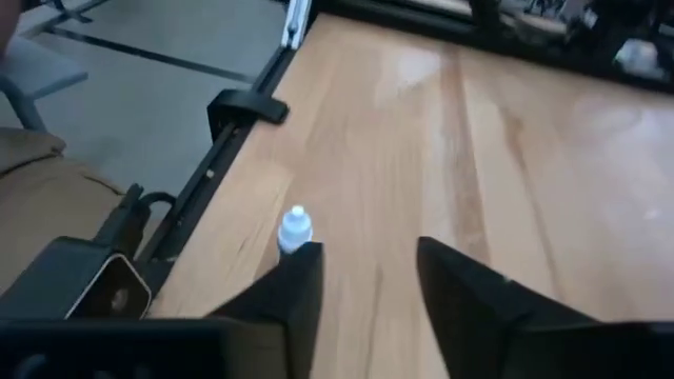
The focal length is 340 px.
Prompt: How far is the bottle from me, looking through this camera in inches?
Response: around 6.5 in

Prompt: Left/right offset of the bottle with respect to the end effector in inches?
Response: left: 1.2 in

